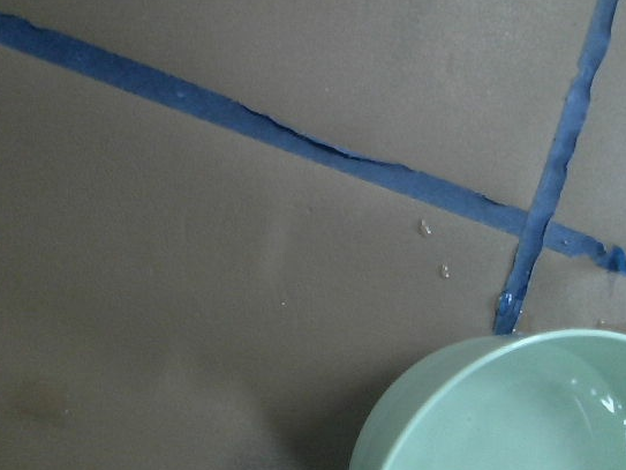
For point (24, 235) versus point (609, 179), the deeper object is point (609, 179).
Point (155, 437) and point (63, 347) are 4.2 centimeters apart.
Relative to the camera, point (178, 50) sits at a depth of 17.4 centimeters.
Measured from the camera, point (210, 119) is 17.6 centimeters away.
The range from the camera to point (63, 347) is 17.1 centimeters.
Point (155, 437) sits 17.7 centimeters from the camera.
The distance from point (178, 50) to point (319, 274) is 8.7 centimeters.
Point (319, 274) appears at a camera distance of 18.6 centimeters.
